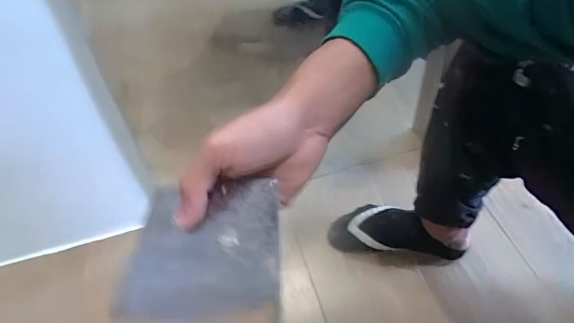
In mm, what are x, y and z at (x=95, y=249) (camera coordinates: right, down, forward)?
(-376, 172, 890)

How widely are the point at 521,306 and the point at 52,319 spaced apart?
2.815 feet

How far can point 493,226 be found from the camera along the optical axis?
0.811 meters

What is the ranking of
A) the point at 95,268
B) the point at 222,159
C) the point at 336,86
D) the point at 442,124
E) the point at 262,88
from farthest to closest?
the point at 262,88 > the point at 95,268 > the point at 442,124 > the point at 336,86 > the point at 222,159

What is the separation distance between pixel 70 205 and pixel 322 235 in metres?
0.470

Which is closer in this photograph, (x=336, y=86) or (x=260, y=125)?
(x=260, y=125)

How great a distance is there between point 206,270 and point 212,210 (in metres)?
0.043

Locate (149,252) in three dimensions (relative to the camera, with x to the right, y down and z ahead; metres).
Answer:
(-0.101, 0.066, 0.329)

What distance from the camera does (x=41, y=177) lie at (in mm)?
771

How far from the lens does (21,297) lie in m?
0.843

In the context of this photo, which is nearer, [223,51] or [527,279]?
[527,279]

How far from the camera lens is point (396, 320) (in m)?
0.823

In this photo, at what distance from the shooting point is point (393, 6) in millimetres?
369

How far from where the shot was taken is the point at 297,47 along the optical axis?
4.172ft

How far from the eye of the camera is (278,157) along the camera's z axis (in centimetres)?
31.9

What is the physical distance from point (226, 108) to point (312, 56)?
2.768 ft

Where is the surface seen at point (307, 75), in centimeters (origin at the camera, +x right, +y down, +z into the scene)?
(1.6, -6.7, 33.3)

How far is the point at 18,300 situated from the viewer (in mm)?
839

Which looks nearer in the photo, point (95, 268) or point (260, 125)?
point (260, 125)

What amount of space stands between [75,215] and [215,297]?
0.654 metres

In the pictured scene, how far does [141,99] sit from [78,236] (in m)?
0.372

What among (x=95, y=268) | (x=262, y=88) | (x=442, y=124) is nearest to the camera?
(x=442, y=124)

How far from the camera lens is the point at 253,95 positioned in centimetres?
119.0
